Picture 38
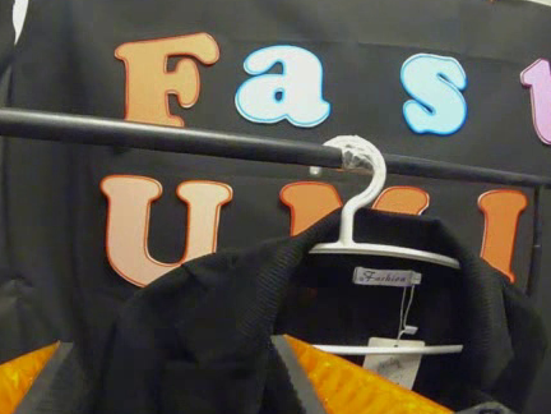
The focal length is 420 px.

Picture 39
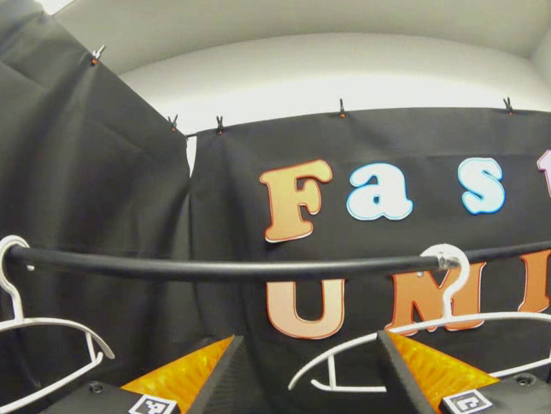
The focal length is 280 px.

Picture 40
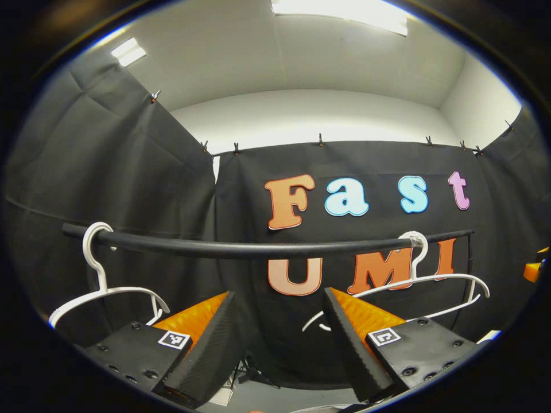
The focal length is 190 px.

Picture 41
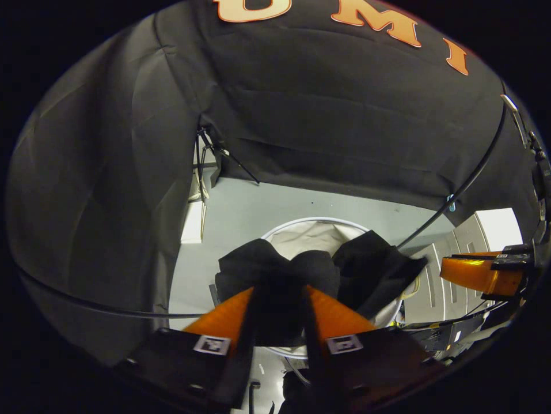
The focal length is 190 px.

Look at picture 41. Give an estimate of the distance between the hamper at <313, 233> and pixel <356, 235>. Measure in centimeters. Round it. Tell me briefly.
11 cm or so.
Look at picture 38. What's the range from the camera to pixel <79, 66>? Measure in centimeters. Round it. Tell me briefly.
Roughly 91 cm.
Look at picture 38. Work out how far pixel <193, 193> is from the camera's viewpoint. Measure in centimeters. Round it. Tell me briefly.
Approximately 89 cm.
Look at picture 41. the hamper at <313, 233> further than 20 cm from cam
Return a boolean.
True
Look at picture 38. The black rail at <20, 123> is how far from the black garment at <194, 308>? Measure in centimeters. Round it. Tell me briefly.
About 21 cm.
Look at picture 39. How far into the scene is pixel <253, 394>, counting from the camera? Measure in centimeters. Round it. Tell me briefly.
Roughly 83 cm from the viewpoint.
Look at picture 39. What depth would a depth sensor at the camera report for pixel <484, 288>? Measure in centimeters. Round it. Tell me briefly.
About 65 cm from the camera.
